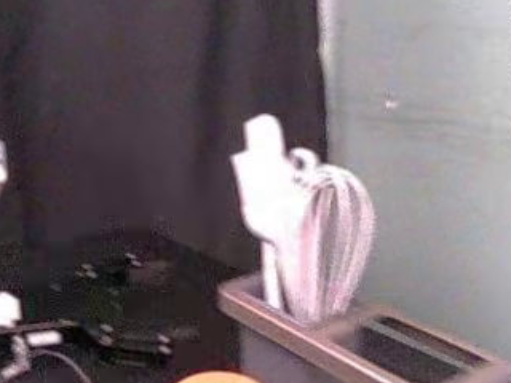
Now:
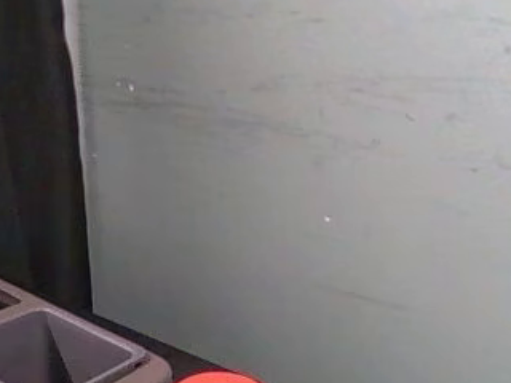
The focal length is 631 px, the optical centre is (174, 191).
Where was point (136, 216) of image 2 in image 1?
[387, 232]
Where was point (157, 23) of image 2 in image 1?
[426, 40]
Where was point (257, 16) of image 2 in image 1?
out of view
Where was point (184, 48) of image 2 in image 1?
[457, 66]
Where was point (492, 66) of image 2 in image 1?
out of view
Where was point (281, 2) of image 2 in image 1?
out of view
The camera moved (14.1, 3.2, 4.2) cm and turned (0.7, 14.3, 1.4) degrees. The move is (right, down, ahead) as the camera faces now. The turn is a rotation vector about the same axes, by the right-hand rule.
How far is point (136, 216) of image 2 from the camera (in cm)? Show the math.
Match in image 1: (387, 232)
Lens distortion: small
Corrected for the turn = (387, 232) rotated by (-0.7, -14.3, -1.4) degrees = (223, 234)
Disparity in x = 223 - 136 = 87 px
Pixels from centre = 223 - 174 = 49 px
Depth = (focal length × move right - pixels from centre × move ahead) / disparity = (631 × 14.1 - 49 × 4.2) / 87 = (8897.1 - 205.8) / 87 = 8691.3 / 87 = 99.9 cm
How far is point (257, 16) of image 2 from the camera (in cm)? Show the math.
Match in image 1: out of view, so can't triangulate
Estimated depth ≈ 76.8 cm
